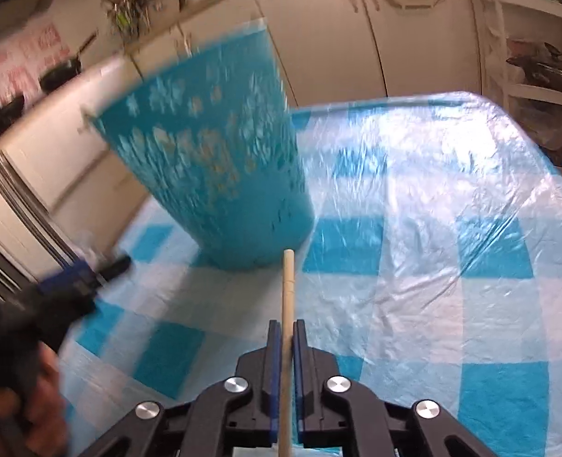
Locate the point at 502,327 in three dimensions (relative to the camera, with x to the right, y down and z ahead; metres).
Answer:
(0.124, 0.051, 0.115)

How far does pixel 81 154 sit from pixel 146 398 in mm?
1157

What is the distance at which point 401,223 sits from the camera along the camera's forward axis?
7.87 inches

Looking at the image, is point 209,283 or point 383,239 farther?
point 209,283

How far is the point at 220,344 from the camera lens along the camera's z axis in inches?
6.97

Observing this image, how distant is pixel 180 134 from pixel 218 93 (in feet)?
0.092

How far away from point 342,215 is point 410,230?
0.058 metres

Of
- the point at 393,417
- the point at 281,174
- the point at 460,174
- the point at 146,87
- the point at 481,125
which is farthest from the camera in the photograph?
the point at 481,125

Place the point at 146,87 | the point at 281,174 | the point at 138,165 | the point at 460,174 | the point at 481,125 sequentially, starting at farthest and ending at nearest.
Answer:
1. the point at 481,125
2. the point at 460,174
3. the point at 281,174
4. the point at 138,165
5. the point at 146,87

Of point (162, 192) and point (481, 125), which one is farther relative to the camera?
point (481, 125)

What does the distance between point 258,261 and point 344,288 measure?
0.068 metres

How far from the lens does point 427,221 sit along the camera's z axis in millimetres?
192

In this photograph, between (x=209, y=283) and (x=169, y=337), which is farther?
(x=209, y=283)

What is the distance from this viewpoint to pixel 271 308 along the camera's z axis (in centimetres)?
18.7

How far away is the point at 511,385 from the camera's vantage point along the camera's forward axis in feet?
0.296

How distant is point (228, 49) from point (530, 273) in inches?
8.51

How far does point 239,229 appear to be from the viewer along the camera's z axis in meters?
0.186

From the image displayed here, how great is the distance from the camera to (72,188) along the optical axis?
92.8 cm

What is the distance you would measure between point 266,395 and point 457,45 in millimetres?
1082

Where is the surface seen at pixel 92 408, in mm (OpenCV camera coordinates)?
(-161, 144, 162)

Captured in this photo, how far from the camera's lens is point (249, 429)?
0.060m

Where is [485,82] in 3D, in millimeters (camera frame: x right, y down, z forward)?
(687, -530, 690)

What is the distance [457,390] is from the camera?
0.104m
